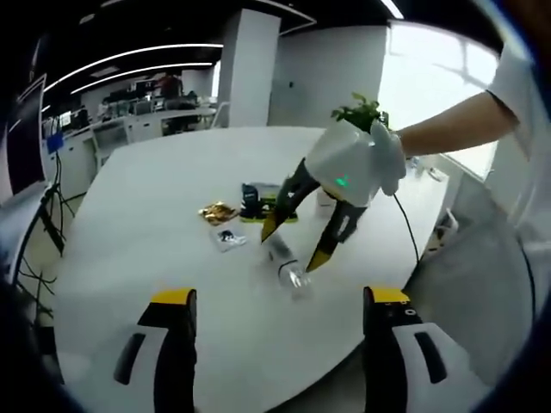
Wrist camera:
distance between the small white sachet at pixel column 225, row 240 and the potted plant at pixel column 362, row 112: 100 cm.
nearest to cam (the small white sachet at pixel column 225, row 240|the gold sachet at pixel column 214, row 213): The small white sachet.
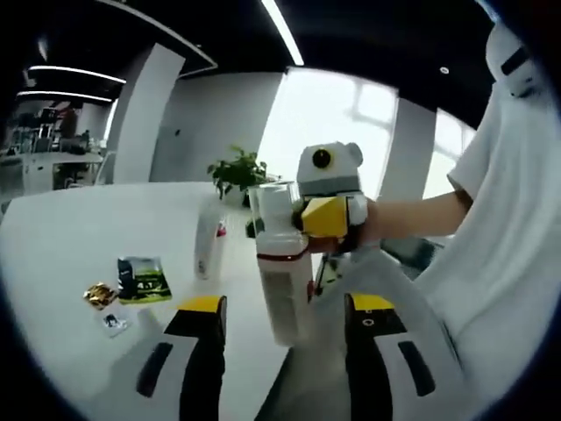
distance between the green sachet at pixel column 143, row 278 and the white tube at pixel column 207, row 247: 17 cm.
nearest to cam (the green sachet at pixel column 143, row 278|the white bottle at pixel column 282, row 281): The white bottle.
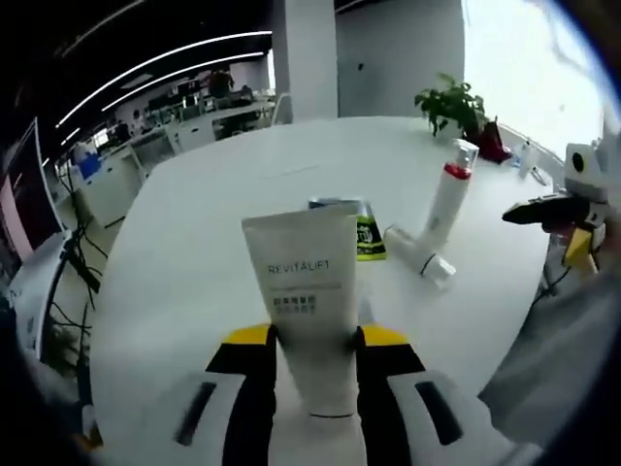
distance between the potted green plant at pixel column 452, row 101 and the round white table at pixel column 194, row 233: 104 cm.
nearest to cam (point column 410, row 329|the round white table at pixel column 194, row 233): Point column 410, row 329.
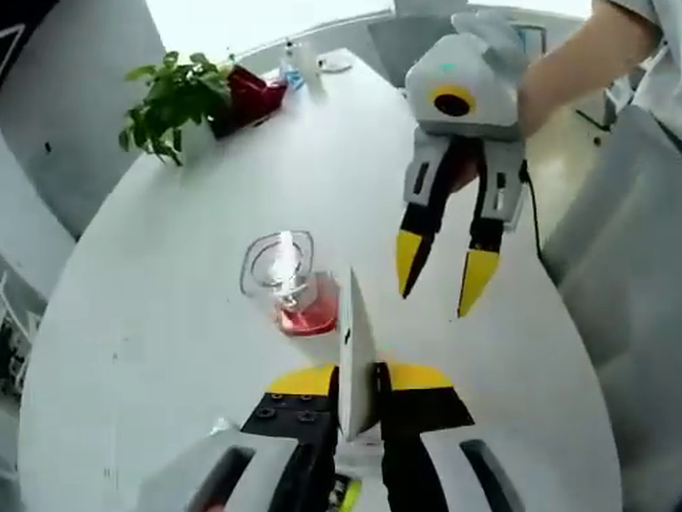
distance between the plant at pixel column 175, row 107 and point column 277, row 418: 78 cm.
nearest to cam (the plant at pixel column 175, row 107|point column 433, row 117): Point column 433, row 117.
